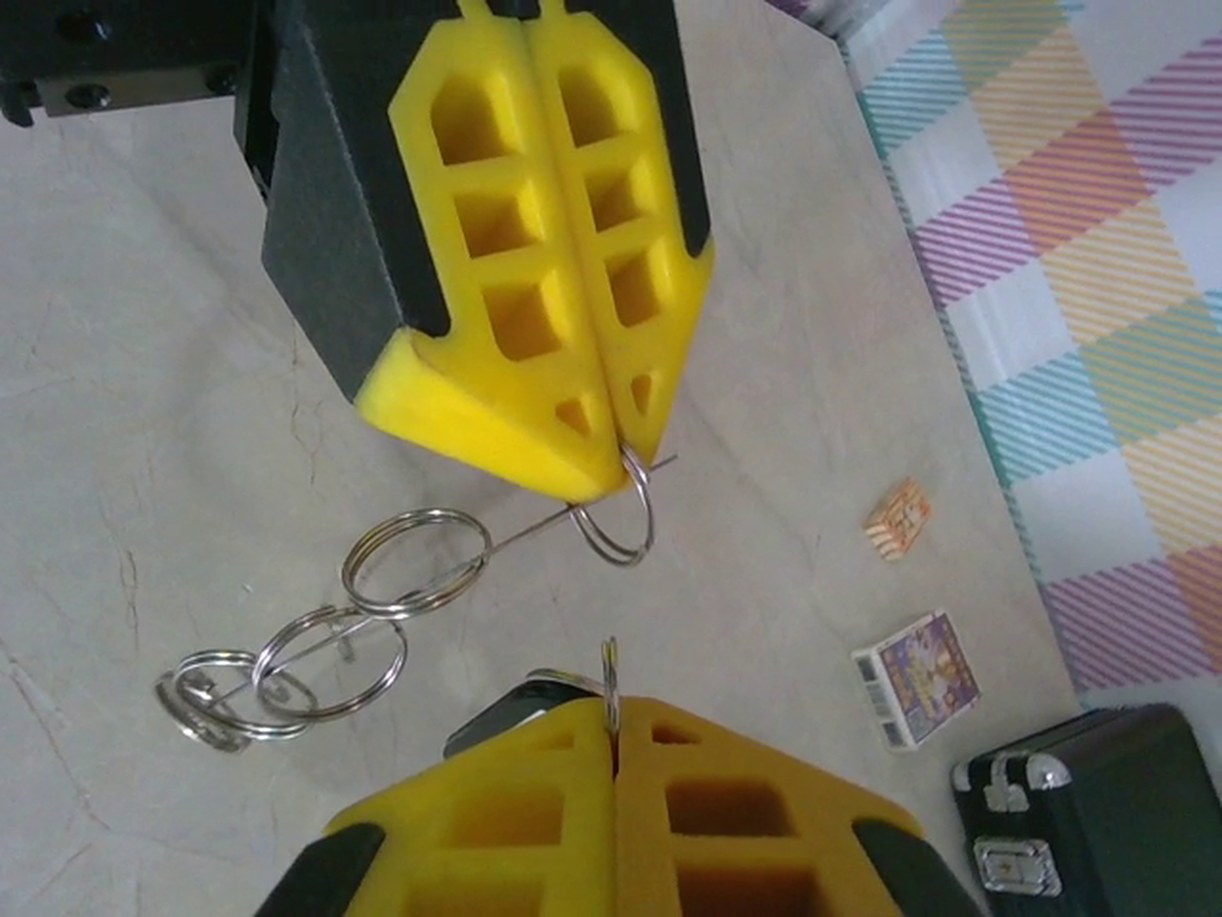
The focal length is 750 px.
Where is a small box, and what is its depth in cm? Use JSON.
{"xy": [919, 677], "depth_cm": 43.2}
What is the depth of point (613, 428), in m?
0.11
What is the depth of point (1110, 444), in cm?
58.9
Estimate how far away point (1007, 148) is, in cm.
65.9
